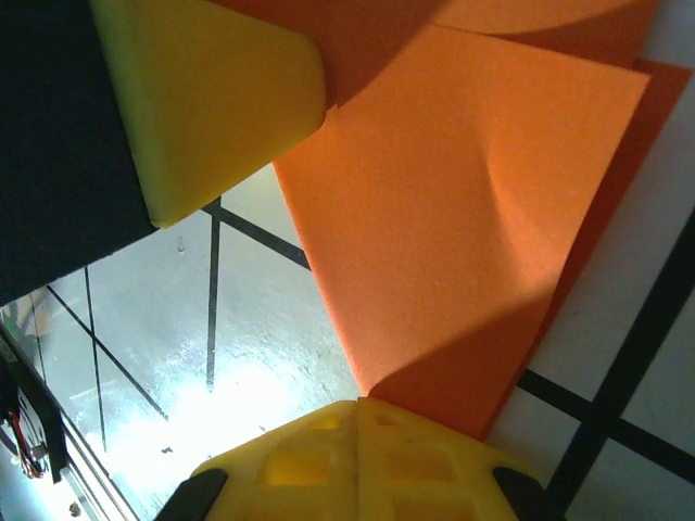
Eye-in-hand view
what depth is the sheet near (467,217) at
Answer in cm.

6.9cm

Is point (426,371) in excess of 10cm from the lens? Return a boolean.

False

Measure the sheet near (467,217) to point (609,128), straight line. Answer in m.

0.022m

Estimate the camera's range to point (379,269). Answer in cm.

8.3cm

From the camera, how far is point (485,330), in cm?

7.2cm

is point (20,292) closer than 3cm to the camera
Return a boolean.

False

